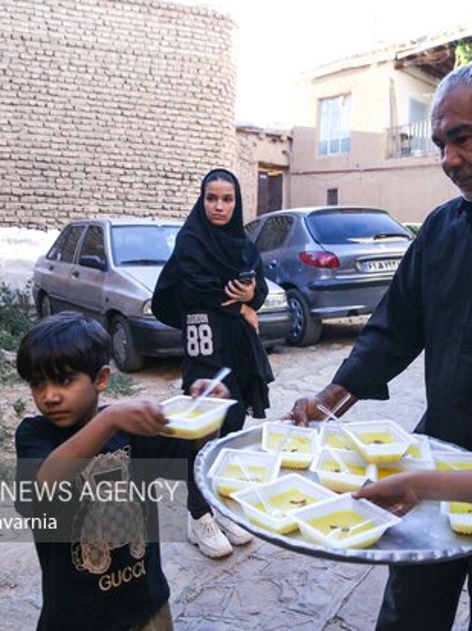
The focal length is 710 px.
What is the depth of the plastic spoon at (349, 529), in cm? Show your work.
Opposite edges: (329, 532), (375, 526)
Actual size parallel to the image plane ≈ 9.7 cm
Apparent size = √((375 − 329)² + (532 − 526)²) = 46 px
Depth = focal length × actual size ÷ apparent size = 710 × 9.7 ÷ 46 = 149.7 cm
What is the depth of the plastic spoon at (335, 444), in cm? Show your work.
Opposite edges: (328, 409), (320, 474)
Actual size parallel to the image plane ≈ 20.2 cm
Apparent size = √((328 − 320)² + (474 − 409)²) = 65 px
Depth = focal length × actual size ÷ apparent size = 710 × 20.2 ÷ 65 = 220.6 cm
